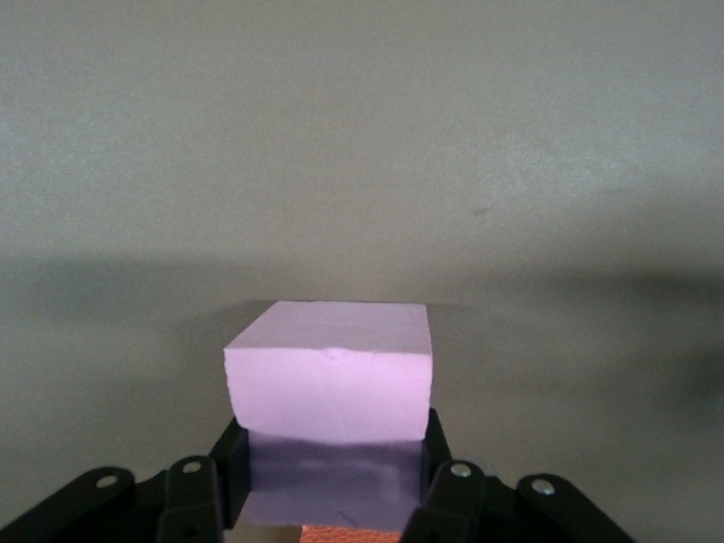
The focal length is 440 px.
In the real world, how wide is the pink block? ~6 centimeters
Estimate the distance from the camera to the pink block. ~13 centimeters
